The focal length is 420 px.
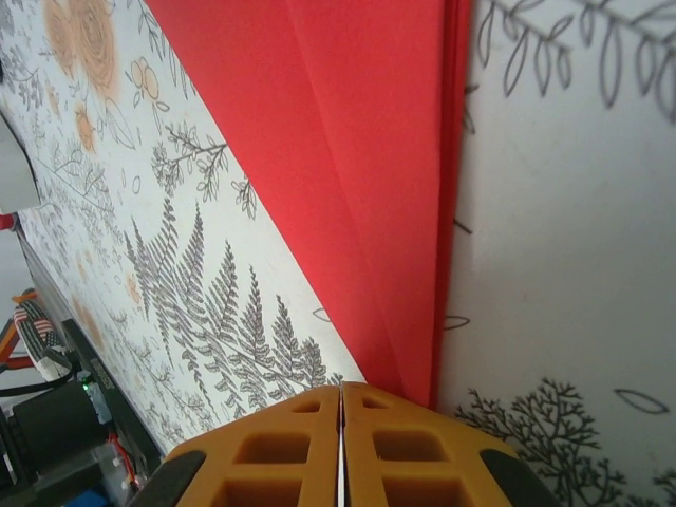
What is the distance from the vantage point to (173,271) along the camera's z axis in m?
0.165

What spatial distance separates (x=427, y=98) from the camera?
62 millimetres

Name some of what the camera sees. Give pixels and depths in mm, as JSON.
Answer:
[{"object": "paper", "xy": [370, 158], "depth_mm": 73}]

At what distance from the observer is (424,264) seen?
0.073m

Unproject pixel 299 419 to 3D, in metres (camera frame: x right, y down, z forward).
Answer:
(-0.007, 0.030, 0.074)

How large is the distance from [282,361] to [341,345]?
3.1cm

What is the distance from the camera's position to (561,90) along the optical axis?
50 mm

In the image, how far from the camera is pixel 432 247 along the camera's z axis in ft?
0.230

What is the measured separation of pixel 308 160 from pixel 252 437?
0.053 m

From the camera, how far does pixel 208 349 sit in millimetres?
163

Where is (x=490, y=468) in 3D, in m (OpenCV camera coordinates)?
(0.022, 0.031, 0.060)

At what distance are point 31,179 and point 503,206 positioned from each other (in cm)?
37.7

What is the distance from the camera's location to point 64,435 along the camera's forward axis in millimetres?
332

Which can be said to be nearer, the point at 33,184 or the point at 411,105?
the point at 411,105

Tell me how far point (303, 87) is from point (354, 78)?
14mm

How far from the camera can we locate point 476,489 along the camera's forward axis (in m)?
0.055

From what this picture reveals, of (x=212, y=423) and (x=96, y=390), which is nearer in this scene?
(x=212, y=423)

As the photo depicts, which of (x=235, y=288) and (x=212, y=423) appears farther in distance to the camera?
(x=212, y=423)
